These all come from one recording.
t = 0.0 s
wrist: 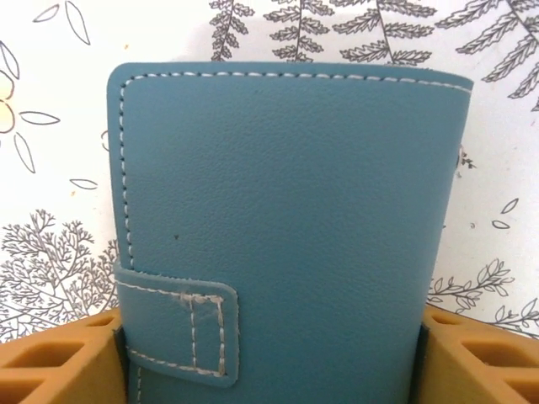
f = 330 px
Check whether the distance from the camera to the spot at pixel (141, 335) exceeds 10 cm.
no
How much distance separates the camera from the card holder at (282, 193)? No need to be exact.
approx. 6 cm
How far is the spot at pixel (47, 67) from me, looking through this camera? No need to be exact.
approx. 8 cm
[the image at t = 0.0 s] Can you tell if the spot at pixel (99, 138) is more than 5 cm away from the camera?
yes
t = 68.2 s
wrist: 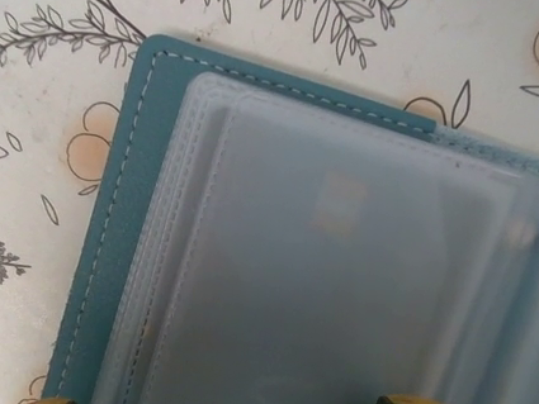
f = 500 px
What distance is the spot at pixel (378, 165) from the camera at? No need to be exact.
approx. 10 cm
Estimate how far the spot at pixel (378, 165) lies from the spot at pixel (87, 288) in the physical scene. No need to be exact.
approx. 6 cm
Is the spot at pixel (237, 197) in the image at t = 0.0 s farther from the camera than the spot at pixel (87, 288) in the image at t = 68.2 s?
no
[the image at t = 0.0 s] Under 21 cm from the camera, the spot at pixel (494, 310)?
yes
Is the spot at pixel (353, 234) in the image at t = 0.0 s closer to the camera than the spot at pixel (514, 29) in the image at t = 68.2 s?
yes
